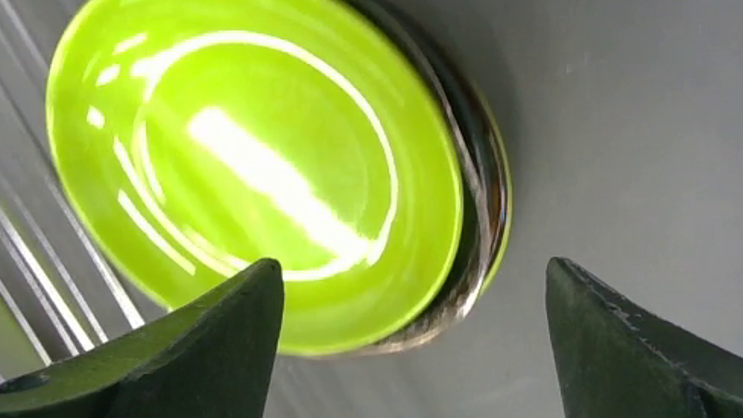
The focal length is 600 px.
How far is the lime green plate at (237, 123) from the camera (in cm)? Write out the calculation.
Physical size ~ 14.8 cm
Edge pixels: (50, 73), (459, 229)
Size in pixels = sqrt((459 - 50)**2 + (229 - 73)**2) = 438 px
Distance from the camera = focal length * physical size / size in pixels = 600 * 14.8 / 438 = 20.3 cm
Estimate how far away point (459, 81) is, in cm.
21.2
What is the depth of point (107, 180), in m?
0.225
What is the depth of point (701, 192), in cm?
20.3
